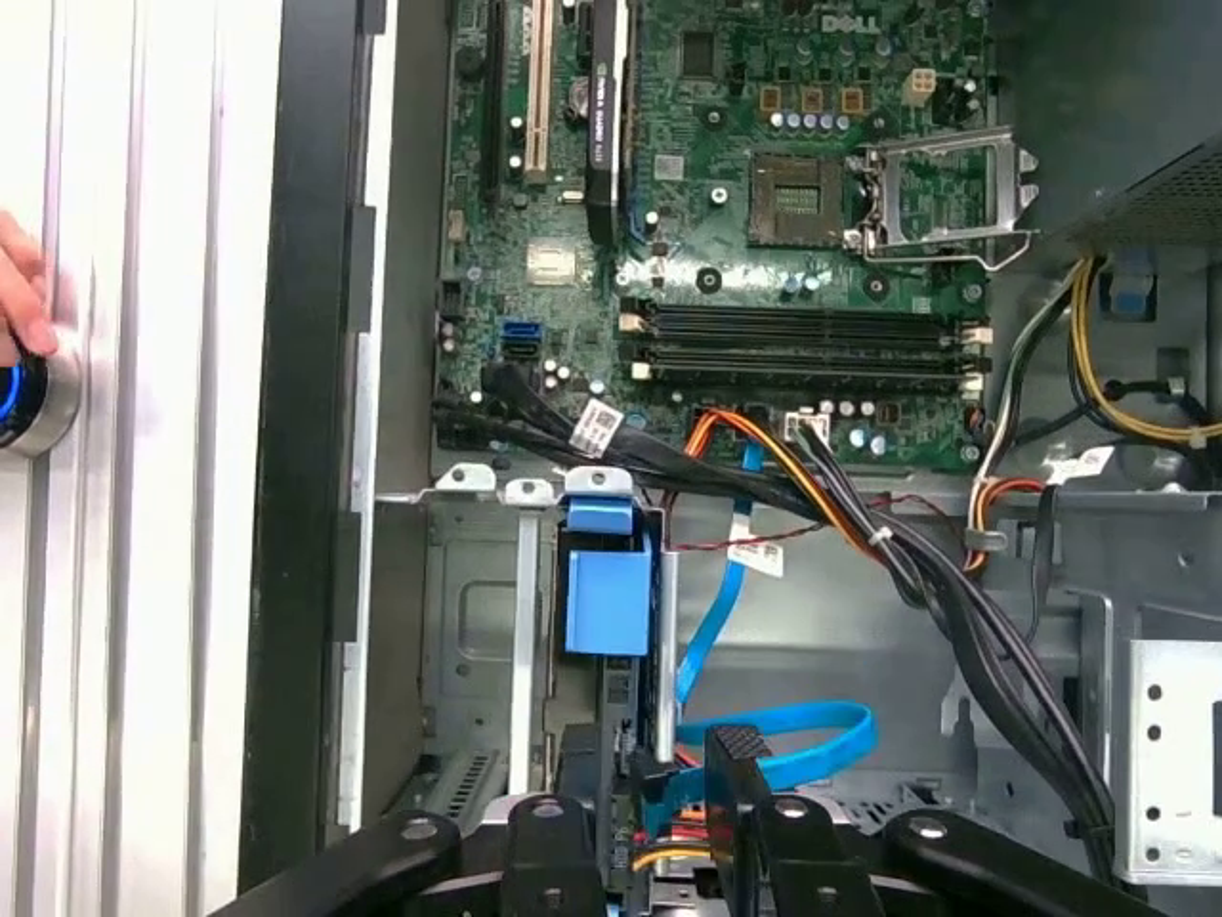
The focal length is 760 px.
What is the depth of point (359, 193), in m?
0.187
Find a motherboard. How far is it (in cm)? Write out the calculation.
Pixel: (718, 201)
Opposite edges: (445, 209), (996, 239)
Size in pixels = √((996 - 445)² + (239 - 209)²) = 552 px
True size ≈ 24.0 cm
Distance = focal length × true size / size in pixels = 760 × 24.0 / 552 = 33.0 cm
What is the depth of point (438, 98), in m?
0.317
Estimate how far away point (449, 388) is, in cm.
32.9
